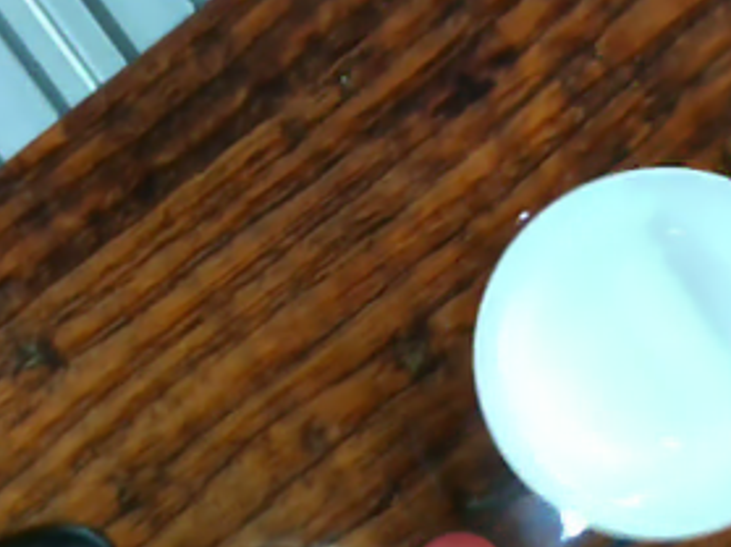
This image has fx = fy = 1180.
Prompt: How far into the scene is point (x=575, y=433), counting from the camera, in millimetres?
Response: Close to 541 mm.

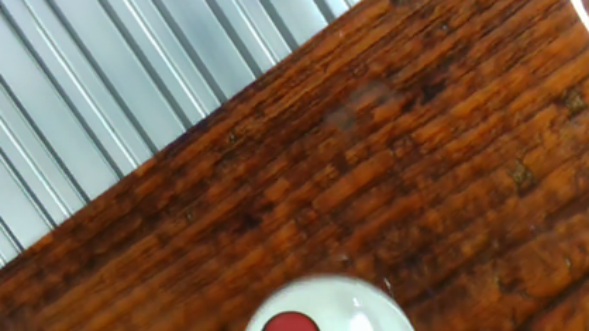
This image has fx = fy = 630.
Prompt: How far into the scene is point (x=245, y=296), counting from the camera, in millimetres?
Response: Close to 594 mm.

